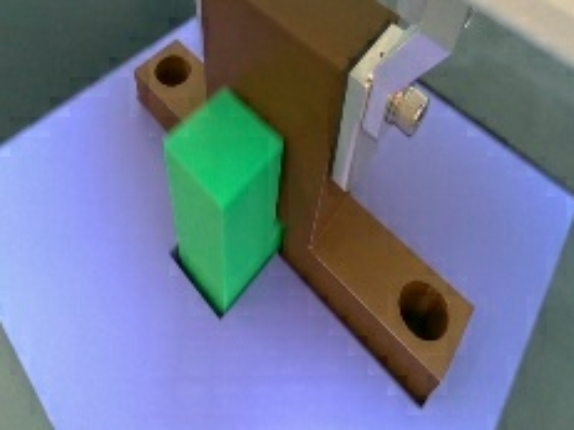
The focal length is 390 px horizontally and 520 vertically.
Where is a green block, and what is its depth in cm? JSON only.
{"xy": [222, 162], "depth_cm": 13.0}
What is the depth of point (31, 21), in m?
0.261
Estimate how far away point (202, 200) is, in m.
0.130
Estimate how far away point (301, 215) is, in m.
0.152
